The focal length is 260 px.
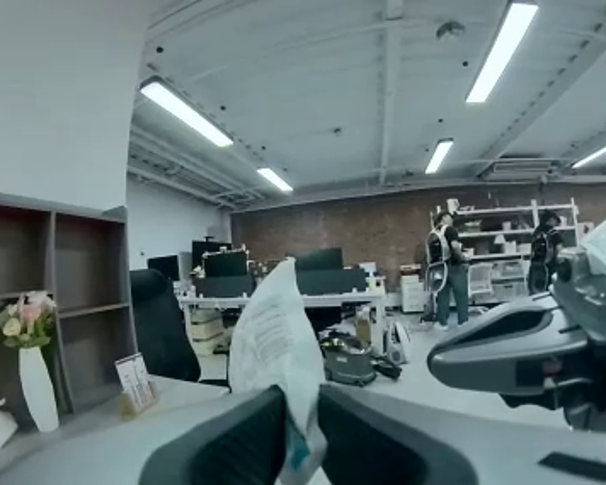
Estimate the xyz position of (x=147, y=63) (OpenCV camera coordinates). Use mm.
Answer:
(-1358, -1614, 1819)

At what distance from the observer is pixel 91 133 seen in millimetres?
739

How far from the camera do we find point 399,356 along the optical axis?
2319 mm

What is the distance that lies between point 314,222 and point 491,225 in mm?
3497

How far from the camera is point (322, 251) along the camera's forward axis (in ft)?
8.922

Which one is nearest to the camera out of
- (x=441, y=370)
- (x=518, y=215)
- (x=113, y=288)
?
(x=441, y=370)

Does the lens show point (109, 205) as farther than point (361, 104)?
No

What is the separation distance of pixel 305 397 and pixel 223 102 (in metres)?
3.127

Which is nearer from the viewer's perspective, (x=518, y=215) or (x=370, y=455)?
(x=370, y=455)

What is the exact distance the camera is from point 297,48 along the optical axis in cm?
195.0

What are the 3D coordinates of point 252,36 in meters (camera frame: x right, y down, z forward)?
(-0.390, -1.680, 1.765)

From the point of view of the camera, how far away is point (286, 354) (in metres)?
0.100

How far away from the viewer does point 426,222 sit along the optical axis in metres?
4.834

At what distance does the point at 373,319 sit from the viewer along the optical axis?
2.605 meters

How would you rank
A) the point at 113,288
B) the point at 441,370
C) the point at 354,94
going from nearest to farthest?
the point at 441,370 < the point at 113,288 < the point at 354,94

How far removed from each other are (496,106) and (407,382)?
346.6 cm

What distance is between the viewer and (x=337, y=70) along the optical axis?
7.419 feet

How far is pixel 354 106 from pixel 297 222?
2.785m

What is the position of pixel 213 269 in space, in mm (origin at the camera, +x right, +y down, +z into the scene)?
(-1106, 333, 3049)

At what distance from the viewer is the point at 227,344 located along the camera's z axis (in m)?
3.426

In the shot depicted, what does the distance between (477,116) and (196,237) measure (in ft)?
17.313

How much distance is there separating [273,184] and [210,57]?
10.532 ft
